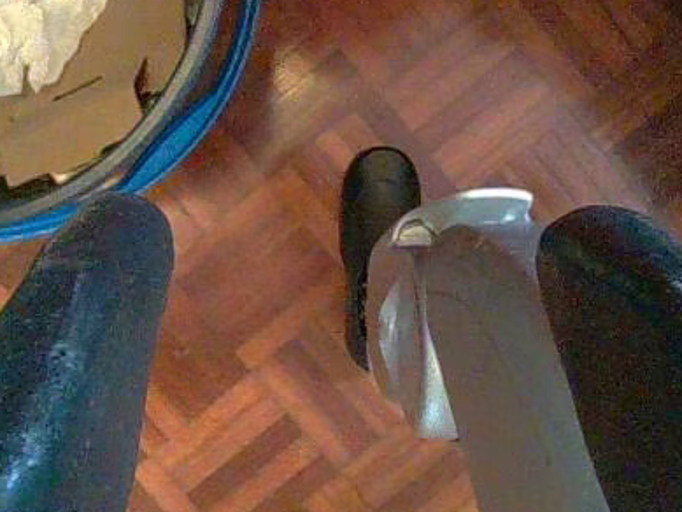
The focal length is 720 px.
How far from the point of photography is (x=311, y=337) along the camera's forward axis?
0.643 metres

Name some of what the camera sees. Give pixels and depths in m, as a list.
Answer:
- round black bin (200, 44): 0.342 m
- parquet floor (319, 130): 0.620 m

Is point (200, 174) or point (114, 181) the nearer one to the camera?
point (114, 181)

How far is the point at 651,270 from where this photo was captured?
0.081 metres

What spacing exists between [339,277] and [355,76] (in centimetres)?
18.0

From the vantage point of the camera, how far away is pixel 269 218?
0.629 meters

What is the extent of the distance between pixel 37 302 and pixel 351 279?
543 millimetres

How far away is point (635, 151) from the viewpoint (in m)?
0.639

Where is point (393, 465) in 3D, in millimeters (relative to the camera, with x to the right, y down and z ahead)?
(45, 190, 660)

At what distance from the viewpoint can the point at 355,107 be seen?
0.619 metres

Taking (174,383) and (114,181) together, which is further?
(174,383)

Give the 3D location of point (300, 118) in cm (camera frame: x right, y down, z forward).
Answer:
(-3.8, -12.2, 61.8)

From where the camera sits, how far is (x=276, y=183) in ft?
2.053

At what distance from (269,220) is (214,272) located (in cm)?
6.8

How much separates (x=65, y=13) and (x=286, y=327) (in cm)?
32.3

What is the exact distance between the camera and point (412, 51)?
24.28 inches

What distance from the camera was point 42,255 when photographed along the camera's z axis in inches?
3.02

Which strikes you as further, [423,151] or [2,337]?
[423,151]
